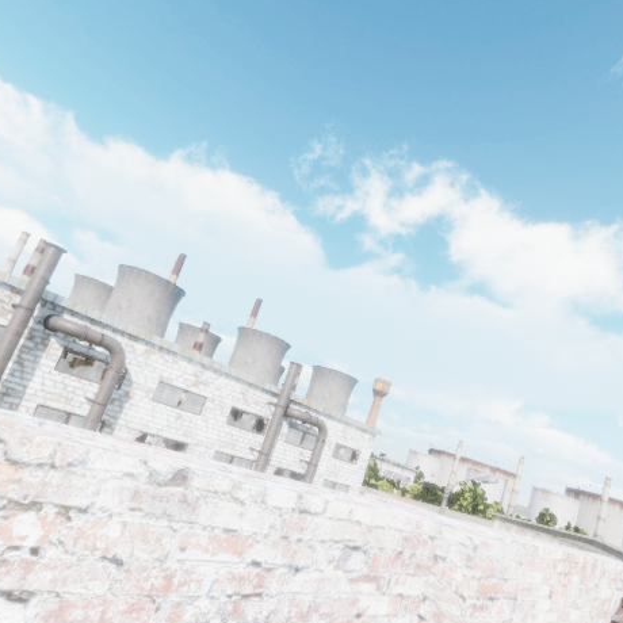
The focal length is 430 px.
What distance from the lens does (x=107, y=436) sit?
1.30m

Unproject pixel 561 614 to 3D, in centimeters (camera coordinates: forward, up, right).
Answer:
(329, -242, 198)

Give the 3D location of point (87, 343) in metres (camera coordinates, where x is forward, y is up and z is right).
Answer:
(18.87, -1.53, -9.86)

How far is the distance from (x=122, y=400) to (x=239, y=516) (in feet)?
67.9

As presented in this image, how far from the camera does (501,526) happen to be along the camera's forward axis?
3898 centimetres

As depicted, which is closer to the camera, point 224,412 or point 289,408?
point 224,412

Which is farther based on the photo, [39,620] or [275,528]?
[275,528]

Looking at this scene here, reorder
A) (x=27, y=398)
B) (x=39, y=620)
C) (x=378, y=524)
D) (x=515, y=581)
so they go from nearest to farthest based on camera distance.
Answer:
(x=39, y=620) < (x=378, y=524) < (x=515, y=581) < (x=27, y=398)

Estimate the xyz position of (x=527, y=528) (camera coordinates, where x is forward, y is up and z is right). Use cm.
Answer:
(3753, -1962, 1924)

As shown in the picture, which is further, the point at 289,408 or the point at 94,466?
the point at 289,408

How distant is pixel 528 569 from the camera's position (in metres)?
2.83

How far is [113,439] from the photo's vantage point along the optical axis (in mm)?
1281

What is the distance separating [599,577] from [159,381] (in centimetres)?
1999

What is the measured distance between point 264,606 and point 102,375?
30153 mm

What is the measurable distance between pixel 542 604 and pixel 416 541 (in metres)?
1.91

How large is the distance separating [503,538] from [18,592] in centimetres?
257

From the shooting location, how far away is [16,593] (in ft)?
3.03

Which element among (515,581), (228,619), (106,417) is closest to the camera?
(228,619)

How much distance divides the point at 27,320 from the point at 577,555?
1841 centimetres

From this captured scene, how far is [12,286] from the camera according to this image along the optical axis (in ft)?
56.1

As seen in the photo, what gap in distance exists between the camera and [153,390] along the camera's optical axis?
2080 cm

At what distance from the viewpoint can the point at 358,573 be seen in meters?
1.68

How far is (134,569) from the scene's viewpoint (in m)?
1.10
